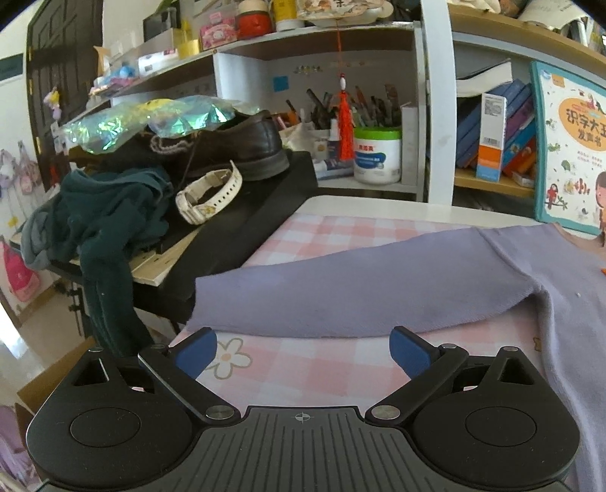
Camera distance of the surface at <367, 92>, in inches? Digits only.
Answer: 23.0
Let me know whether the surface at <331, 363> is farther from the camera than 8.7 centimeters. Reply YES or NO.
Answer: YES
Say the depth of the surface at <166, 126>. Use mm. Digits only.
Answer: 311
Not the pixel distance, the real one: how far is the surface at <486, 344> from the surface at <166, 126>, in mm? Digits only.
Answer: 420
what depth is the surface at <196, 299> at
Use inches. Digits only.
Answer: 9.0
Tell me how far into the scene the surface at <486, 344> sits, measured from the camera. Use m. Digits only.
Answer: 0.170
